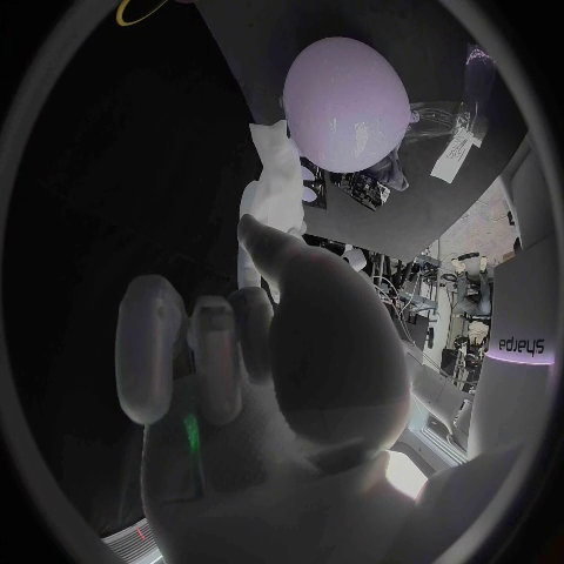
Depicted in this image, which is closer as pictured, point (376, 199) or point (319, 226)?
point (376, 199)

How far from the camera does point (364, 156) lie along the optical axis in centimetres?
16.1

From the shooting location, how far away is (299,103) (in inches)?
5.53

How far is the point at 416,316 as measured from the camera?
1.142 meters

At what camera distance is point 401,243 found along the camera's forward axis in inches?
20.37

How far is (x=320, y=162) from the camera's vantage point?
19.6 cm

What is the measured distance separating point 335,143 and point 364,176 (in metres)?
0.204

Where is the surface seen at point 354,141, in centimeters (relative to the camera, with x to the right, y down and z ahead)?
(8.9, -13.1, 14.5)

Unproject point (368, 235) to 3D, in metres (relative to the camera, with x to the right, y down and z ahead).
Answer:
(0.376, -0.151, 0.584)

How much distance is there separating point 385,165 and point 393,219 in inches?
8.94

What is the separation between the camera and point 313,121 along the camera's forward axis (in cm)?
14.5

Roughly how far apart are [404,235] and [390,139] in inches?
18.34

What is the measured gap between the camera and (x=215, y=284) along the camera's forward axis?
66.5 cm

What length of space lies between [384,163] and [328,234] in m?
0.450

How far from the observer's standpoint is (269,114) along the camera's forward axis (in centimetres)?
27.5

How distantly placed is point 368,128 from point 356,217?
0.439 metres

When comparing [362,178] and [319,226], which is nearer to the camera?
[362,178]

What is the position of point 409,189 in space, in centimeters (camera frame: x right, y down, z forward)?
(34.6, -19.2, 30.4)

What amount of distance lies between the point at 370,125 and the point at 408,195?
0.325 m

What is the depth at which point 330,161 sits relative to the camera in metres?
0.182
